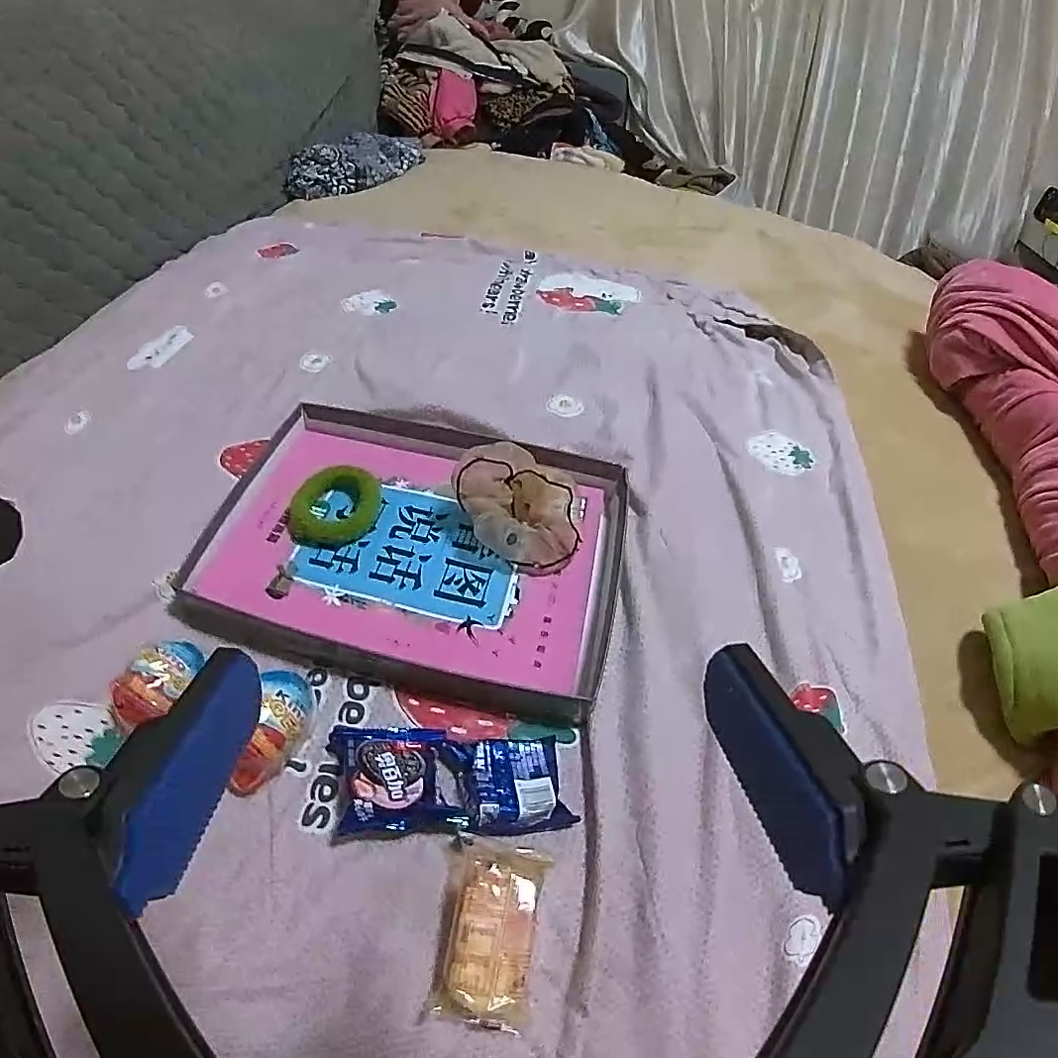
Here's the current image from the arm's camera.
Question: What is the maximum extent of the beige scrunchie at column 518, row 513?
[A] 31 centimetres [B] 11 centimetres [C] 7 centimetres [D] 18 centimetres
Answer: B

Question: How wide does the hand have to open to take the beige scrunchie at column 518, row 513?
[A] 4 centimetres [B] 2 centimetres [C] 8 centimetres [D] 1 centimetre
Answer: C

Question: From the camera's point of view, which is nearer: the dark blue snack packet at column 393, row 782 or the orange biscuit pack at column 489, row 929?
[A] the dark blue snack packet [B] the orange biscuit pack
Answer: B

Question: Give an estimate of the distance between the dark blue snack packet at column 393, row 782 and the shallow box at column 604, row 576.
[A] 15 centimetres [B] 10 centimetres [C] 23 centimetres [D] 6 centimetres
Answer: C

